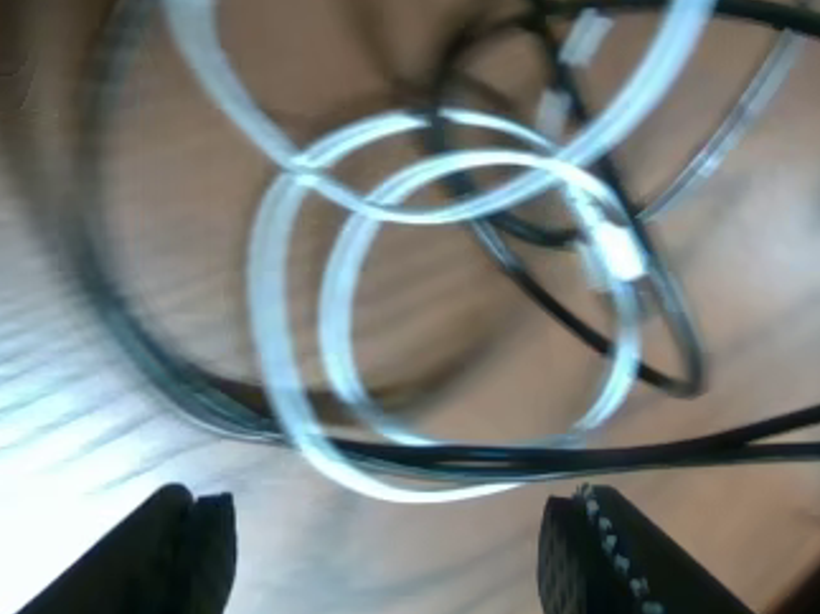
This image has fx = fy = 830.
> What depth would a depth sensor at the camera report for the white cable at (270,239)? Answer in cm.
19.6 centimeters
